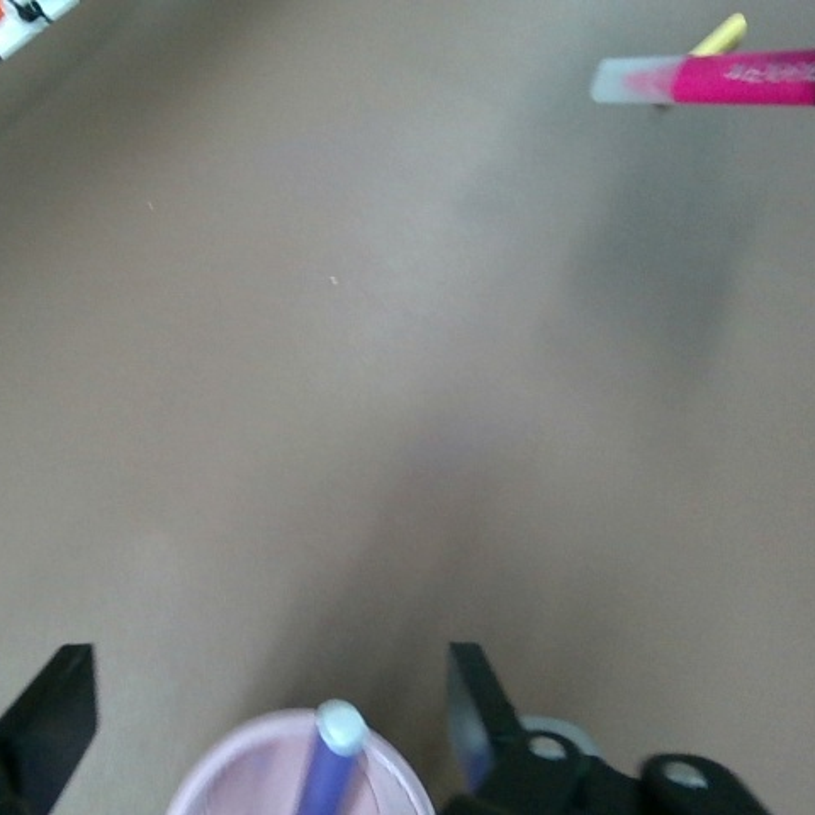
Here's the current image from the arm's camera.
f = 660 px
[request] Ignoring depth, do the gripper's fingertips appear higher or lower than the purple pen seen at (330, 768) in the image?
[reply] In the image, the gripper's fingertips appear higher than the purple pen seen at (330, 768).
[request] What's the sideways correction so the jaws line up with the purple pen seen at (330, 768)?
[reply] Roughly 0.016 metres right.
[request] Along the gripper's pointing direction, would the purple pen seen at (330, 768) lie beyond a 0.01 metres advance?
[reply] Yes.
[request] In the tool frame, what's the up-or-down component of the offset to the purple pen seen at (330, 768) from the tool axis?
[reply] The purple pen seen at (330, 768) is 0.048 metres down.
